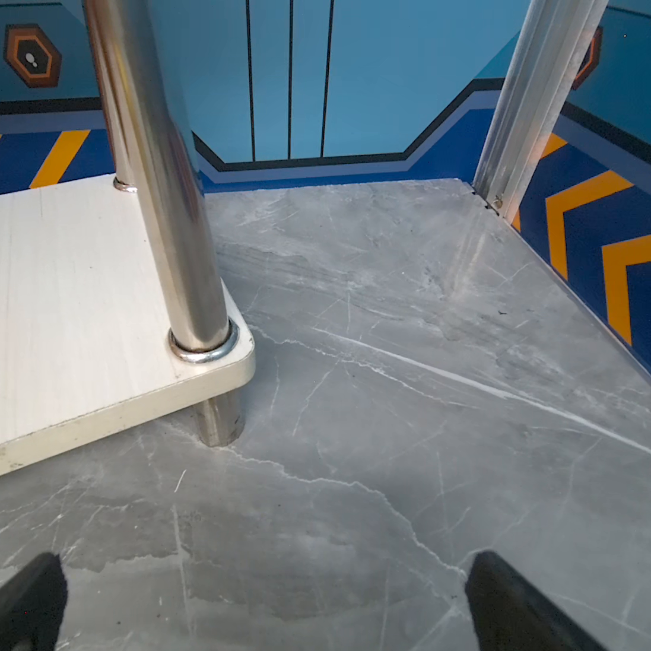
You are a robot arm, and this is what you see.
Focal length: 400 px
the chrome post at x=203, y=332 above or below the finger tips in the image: above
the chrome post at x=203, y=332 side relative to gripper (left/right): left
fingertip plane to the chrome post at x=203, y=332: 8 cm
